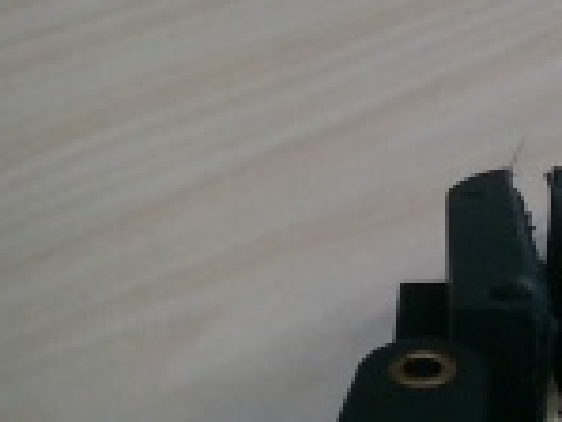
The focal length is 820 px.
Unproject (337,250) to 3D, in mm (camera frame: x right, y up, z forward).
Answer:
(12, -8, 172)

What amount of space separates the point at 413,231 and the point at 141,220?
0.058m

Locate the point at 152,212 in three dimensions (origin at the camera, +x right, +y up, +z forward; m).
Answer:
(-0.026, 0.000, 0.185)

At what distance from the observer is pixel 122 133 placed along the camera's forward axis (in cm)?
20.0

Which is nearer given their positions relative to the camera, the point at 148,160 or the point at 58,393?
the point at 58,393

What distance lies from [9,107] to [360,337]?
10.5 centimetres

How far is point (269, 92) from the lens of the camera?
0.661ft

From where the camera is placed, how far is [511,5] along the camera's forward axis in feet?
0.682

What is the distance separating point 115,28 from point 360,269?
99 millimetres

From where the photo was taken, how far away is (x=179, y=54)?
214 mm

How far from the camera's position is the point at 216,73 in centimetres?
20.8

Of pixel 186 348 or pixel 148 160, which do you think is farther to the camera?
pixel 148 160

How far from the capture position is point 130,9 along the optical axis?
226 mm

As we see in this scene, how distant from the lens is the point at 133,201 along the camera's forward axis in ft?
0.616

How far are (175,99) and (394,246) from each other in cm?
6.8

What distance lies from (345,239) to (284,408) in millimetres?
38

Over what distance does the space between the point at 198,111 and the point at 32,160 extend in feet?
0.124

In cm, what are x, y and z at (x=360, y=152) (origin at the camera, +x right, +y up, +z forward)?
(1.8, 1.3, 18.6)

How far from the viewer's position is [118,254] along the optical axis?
18.0cm

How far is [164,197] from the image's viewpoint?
0.615ft
